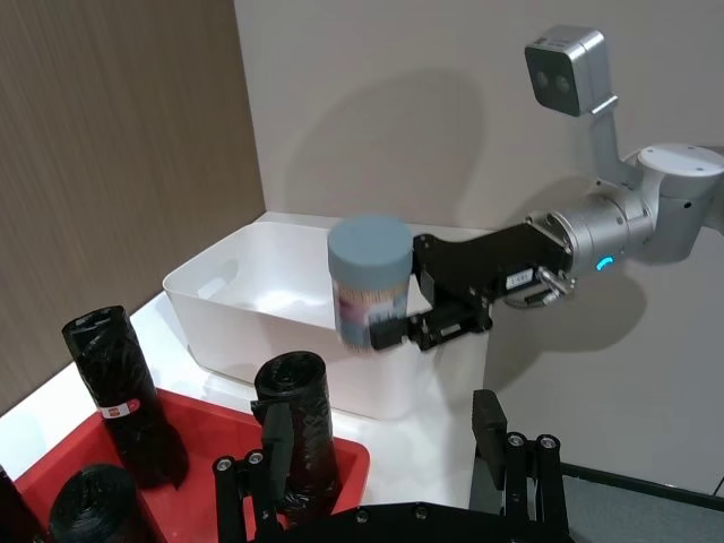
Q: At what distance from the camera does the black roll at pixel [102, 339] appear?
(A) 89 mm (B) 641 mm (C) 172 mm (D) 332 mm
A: D
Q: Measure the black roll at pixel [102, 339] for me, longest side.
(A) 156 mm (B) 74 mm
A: A
